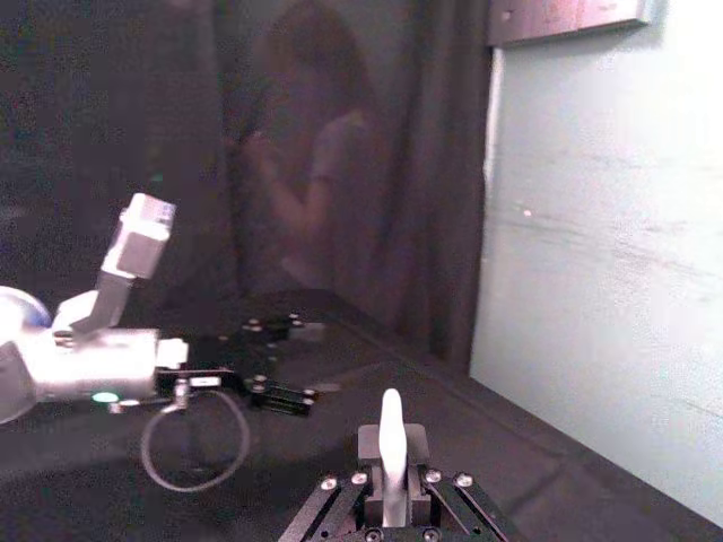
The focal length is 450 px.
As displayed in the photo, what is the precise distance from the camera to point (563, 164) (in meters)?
0.767

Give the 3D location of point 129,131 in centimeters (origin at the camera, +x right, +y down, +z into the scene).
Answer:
(-36.2, -21.9, 68.9)

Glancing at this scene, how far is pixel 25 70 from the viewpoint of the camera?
616mm

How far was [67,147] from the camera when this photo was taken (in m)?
0.663

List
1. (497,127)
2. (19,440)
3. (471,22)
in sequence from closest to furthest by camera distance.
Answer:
(19,440) < (471,22) < (497,127)

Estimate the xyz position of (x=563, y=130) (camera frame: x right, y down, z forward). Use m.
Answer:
(0.347, -0.243, 0.758)

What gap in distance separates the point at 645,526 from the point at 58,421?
1.934 feet

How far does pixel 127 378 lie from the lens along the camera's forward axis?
350 millimetres

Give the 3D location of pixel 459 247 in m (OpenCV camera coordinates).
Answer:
(0.201, -0.049, 0.911)

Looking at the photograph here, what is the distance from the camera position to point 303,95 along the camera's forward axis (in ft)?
2.584

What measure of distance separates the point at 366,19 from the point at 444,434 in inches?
27.28

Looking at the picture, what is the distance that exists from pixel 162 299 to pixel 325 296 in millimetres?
305

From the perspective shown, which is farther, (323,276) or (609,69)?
(323,276)

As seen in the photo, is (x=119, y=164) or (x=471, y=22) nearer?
(x=119, y=164)

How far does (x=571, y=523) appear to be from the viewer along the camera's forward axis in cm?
37.9

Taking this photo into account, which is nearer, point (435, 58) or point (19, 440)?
point (19, 440)

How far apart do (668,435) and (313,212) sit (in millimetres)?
705

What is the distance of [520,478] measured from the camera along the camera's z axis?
16.77 inches

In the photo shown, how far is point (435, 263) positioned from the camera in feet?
3.078

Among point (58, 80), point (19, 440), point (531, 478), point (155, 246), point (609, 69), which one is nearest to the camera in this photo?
point (155, 246)

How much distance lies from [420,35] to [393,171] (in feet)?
0.809

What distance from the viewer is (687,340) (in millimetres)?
647

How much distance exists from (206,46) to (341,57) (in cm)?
23.1
